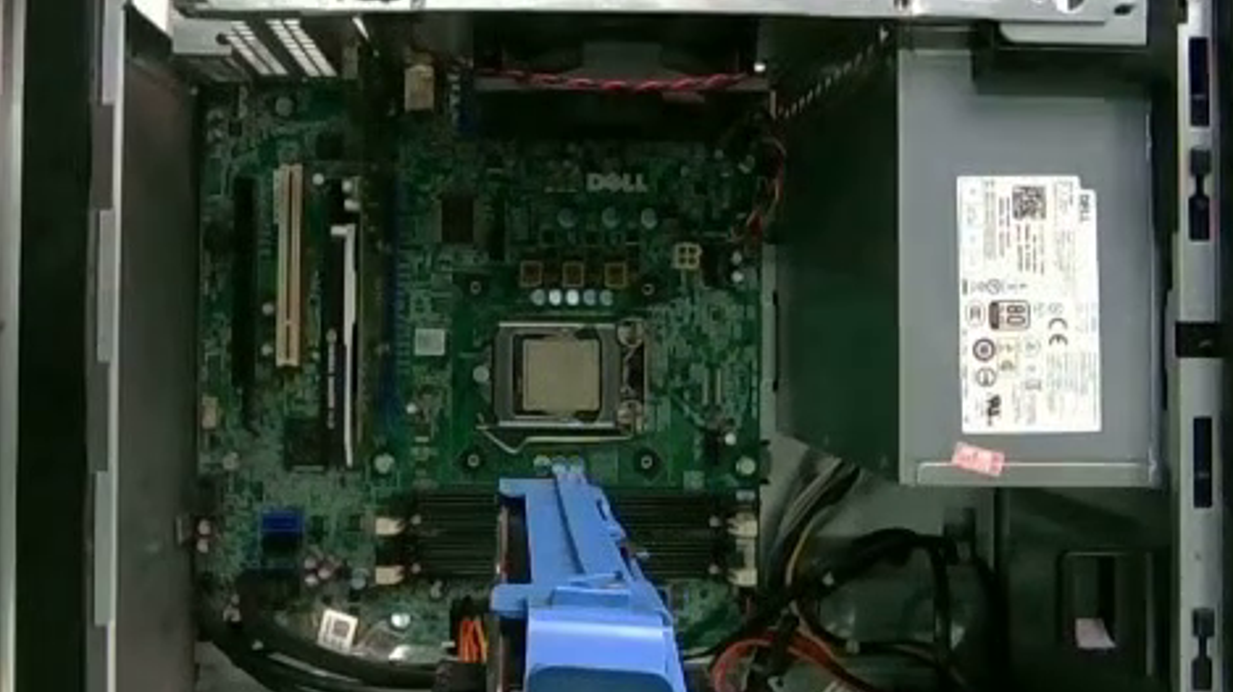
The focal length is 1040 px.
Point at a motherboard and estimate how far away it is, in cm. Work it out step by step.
Position in the image: (453, 303)
Edge pixels: (202, 355), (762, 358)
Span in the image = sqrt((762 - 202)**2 + (358 - 355)**2) = 560 px
True span ~ 24.2 cm
Depth = focal length * true span / span in the image = 1040 * 24.2 / 560 = 44.9 cm
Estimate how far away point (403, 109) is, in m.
0.450
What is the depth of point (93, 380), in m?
0.300
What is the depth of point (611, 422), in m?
0.445
